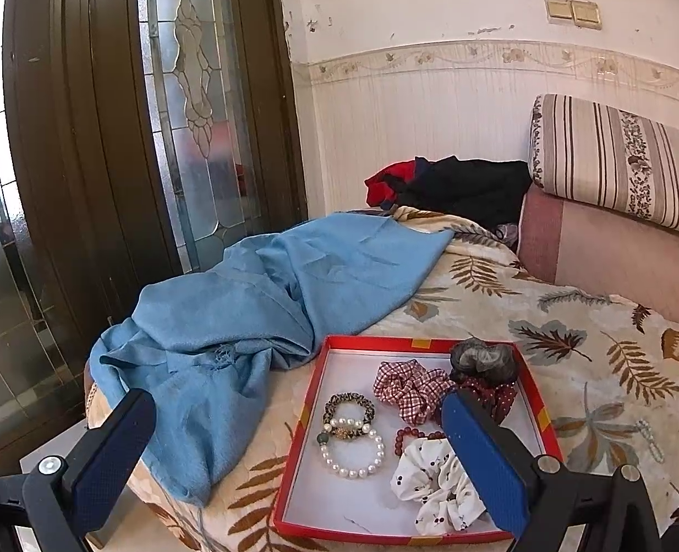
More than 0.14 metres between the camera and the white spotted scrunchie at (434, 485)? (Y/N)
Y
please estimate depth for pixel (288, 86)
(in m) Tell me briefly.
That's 1.152 metres.
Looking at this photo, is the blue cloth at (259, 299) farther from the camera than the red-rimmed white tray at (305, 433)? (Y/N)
Y
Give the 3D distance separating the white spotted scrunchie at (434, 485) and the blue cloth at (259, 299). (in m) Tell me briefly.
About 0.347 metres apart.
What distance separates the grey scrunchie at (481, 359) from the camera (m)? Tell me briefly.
Close to 0.342 metres.
